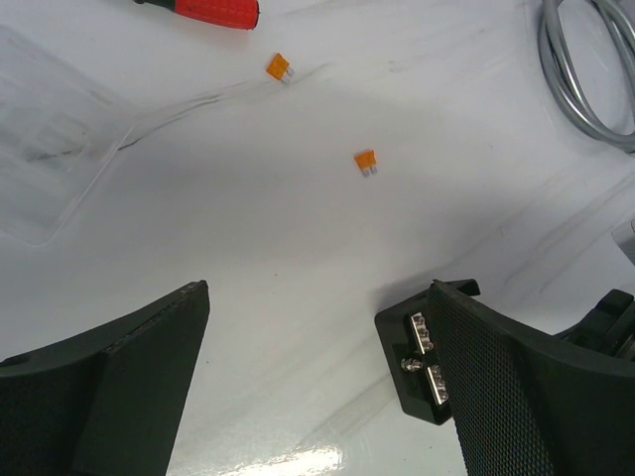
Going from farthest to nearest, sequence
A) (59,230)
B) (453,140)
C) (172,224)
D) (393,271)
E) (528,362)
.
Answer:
(453,140)
(393,271)
(172,224)
(59,230)
(528,362)

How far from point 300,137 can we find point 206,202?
90 mm

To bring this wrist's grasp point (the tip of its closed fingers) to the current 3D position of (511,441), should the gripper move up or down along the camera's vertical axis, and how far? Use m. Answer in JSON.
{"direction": "down", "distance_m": 0.027}

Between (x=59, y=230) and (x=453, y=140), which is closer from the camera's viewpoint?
(x=59, y=230)

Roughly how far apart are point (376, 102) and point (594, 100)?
1.342 feet

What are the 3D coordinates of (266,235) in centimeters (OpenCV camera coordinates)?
(-3.6, -0.3, 27.0)

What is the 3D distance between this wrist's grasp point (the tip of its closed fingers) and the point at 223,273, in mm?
115

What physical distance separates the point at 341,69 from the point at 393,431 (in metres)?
0.29

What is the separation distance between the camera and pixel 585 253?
0.47 metres

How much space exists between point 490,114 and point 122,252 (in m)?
0.38

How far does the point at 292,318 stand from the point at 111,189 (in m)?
0.14

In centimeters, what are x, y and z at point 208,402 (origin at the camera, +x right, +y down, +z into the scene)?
(-6.6, 9.9, 23.4)

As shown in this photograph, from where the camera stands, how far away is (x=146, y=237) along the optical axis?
23.2cm

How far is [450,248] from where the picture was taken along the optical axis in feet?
1.16

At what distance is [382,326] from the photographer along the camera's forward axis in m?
0.29

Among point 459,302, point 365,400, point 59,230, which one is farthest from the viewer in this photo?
point 365,400

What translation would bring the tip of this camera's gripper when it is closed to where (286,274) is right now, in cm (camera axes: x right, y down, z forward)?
(-1.6, 0.6, 12.2)

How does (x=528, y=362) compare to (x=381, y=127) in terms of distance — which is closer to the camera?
(x=528, y=362)

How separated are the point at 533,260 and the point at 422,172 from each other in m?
0.17

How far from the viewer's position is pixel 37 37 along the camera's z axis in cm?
22.1

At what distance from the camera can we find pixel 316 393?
10.57 inches

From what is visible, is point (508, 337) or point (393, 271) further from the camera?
point (393, 271)

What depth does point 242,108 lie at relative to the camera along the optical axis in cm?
27.6

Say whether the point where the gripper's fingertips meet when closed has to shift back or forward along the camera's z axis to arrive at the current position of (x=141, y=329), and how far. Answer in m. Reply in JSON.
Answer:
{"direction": "back", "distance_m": 0.054}

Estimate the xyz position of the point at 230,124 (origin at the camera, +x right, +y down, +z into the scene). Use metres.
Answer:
(-0.060, -0.080, 0.269)

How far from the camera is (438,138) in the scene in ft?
1.21

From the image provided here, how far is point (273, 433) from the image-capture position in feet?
0.82
